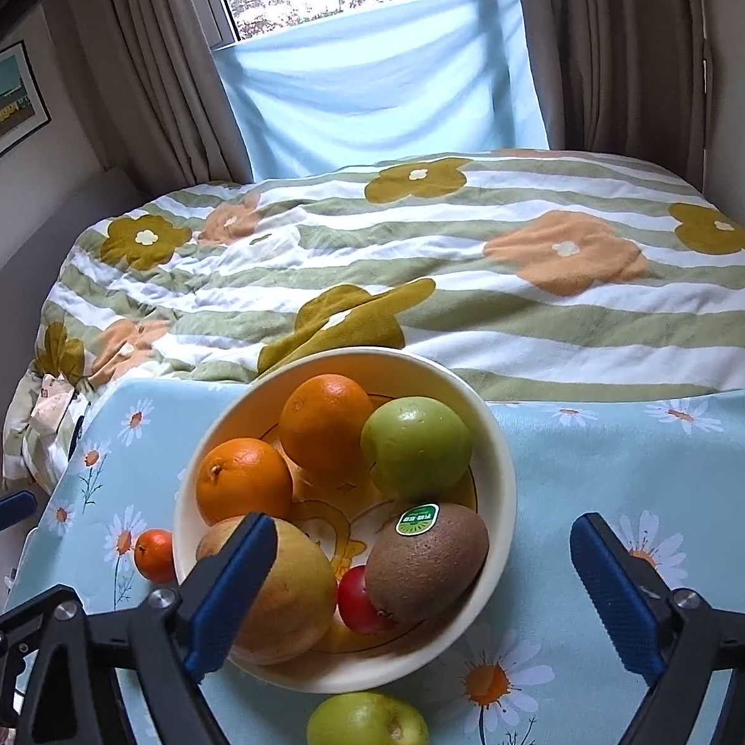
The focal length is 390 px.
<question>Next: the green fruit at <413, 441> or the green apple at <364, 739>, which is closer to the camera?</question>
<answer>green apple</answer>
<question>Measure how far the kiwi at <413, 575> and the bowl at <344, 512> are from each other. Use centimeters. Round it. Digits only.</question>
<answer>8</answer>
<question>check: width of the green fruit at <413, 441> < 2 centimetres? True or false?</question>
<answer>False.</answer>
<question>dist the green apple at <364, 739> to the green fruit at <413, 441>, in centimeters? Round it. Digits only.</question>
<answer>13</answer>
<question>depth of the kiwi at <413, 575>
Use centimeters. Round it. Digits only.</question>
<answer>15</answer>
